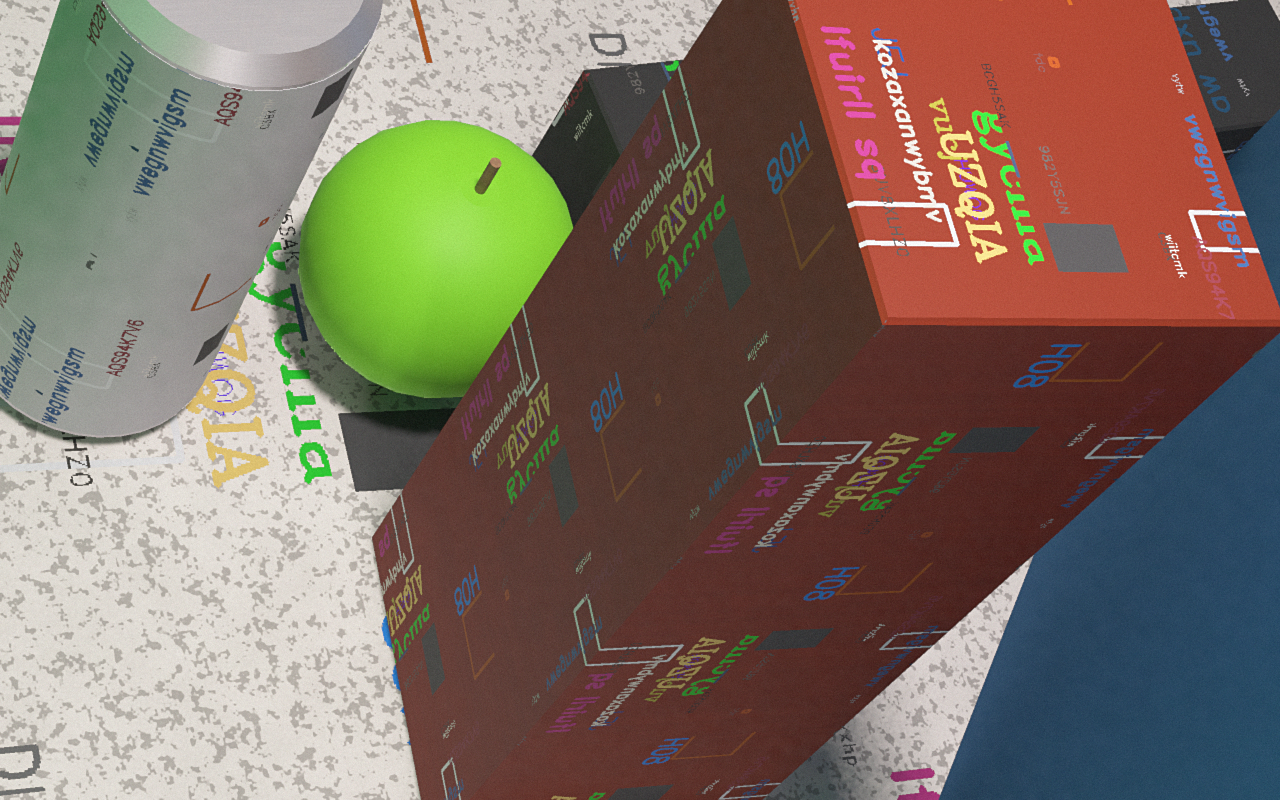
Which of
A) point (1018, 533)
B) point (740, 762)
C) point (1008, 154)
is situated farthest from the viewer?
point (740, 762)

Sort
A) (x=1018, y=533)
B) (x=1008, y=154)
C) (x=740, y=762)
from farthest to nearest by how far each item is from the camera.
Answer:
(x=740, y=762)
(x=1018, y=533)
(x=1008, y=154)

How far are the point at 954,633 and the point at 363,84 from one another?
0.19 m

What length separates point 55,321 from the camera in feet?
1.71

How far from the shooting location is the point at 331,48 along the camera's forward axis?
0.46 meters

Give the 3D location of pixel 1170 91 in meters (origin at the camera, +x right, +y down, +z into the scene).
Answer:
(0.083, -0.048, 0.421)

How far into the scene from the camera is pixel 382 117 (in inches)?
24.76

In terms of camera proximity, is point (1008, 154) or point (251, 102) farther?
point (251, 102)

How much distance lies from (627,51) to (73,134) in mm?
216

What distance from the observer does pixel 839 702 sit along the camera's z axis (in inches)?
20.34

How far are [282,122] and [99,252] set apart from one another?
5.4 centimetres

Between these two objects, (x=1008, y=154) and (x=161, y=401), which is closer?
(x=1008, y=154)

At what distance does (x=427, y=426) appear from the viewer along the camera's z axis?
59.1 centimetres

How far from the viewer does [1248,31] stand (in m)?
0.69

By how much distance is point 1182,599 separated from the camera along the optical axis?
51.4 centimetres

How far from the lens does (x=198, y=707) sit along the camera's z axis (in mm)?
538

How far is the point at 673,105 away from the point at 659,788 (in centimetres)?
16.4

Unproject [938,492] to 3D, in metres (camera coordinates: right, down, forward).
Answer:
(0.048, 0.015, 0.434)

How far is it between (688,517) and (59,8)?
14.9 cm

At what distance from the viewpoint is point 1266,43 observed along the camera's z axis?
27.07 inches

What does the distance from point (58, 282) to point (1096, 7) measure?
20.7 cm

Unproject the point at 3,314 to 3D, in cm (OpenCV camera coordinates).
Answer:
(-12.6, -1.7, 53.2)

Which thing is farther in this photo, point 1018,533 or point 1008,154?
point 1018,533
